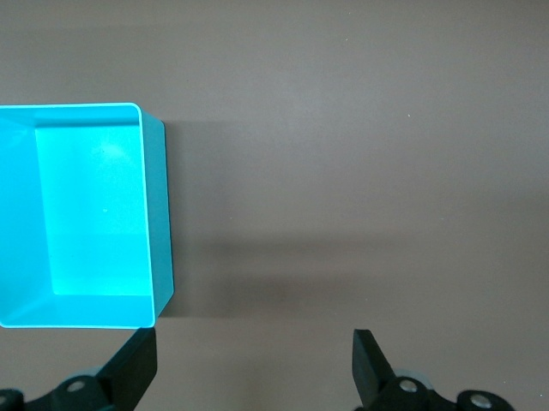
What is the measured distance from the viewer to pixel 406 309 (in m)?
0.560

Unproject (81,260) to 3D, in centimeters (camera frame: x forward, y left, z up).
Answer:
(57.7, 34.3, -9.0)

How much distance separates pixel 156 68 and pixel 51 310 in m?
0.427

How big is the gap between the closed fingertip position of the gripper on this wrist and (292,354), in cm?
46.3

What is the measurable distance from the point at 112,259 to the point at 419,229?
52.0cm

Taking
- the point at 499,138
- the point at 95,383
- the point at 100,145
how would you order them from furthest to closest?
the point at 100,145
the point at 499,138
the point at 95,383

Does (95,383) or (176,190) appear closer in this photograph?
(95,383)

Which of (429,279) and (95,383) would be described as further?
(429,279)

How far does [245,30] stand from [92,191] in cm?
36.4

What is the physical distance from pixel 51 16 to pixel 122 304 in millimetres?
475

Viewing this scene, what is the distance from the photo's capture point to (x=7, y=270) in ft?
1.643

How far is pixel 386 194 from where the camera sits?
0.535m

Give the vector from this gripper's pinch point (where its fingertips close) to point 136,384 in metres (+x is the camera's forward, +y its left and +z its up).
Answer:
(-0.035, 0.045, -0.007)

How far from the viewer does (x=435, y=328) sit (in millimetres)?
562

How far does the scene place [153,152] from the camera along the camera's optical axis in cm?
48.7

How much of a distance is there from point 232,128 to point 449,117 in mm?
338

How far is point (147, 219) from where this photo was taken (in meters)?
0.458

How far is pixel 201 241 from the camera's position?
22.12 inches

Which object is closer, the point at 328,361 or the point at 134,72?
the point at 134,72

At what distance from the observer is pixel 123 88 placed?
532 mm

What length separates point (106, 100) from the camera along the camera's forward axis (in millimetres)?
536

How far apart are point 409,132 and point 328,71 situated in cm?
15.8

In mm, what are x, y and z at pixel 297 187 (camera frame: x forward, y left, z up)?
(540, -32, 36)

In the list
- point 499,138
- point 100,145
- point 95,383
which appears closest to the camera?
point 95,383

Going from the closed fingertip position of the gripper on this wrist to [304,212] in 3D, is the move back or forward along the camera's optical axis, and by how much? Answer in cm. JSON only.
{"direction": "forward", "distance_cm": 38.2}

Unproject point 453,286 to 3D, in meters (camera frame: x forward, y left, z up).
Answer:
(0.550, -0.294, -0.129)

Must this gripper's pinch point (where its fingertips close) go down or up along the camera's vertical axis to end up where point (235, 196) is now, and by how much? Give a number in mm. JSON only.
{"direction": "up", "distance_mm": 83}
